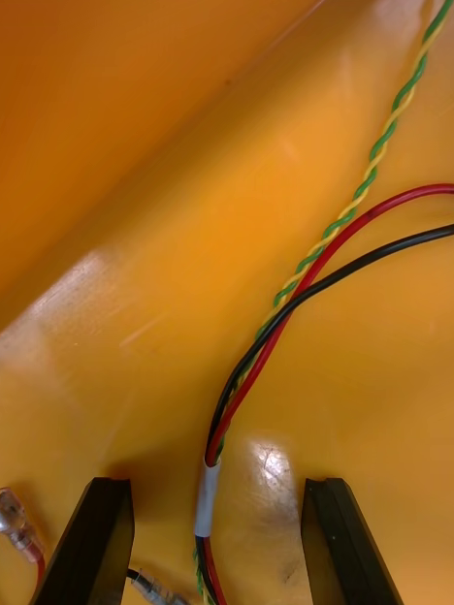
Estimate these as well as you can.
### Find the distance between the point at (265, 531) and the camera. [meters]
Measured from the camera, the point at (265, 531) is 0.103 meters away.

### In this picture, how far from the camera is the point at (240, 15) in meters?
Relative to the camera, the point at (240, 15) sits at a depth of 0.070 meters.

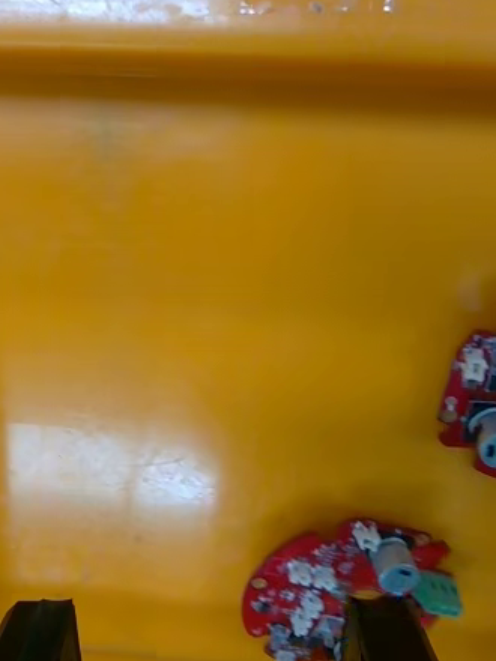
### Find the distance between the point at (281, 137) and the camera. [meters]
Measured from the camera, the point at (281, 137) is 0.193 meters away.

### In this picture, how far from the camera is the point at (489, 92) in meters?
Relative to the camera, the point at (489, 92) sits at a depth of 0.180 meters.

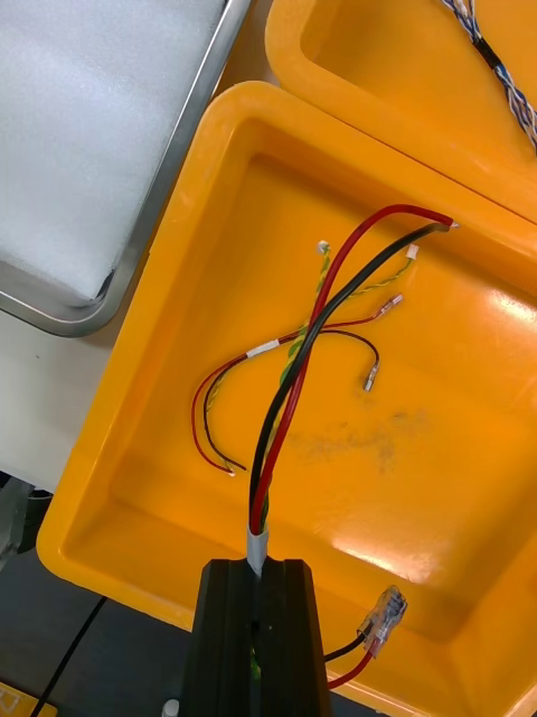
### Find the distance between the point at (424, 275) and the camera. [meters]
Measured from the camera, the point at (424, 275) is 0.277 meters away.

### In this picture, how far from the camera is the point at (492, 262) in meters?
Relative to the camera, the point at (492, 262) sits at a depth of 0.250 meters.

